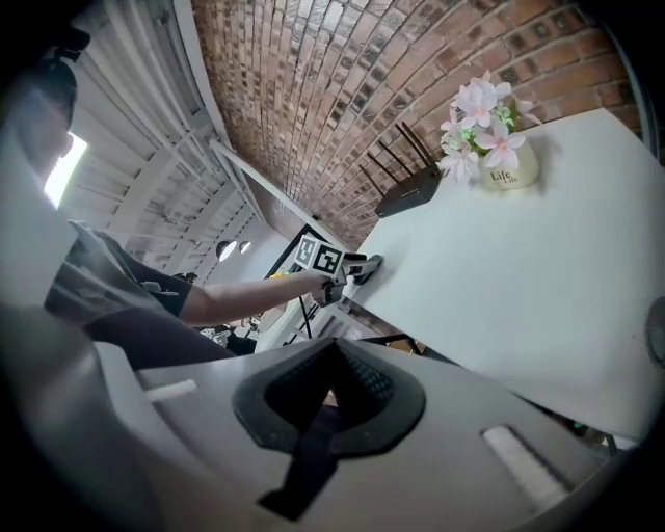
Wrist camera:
The distance between the lens and point x=310, y=185 is 1.331 meters.
A string stretched from point x=363, y=197 to point x=369, y=236 would measure 0.525 meters.
The estimated depth of point x=327, y=249 from the camera is 0.305 meters.
Measured from the camera, point x=369, y=236 is 0.606 meters away.
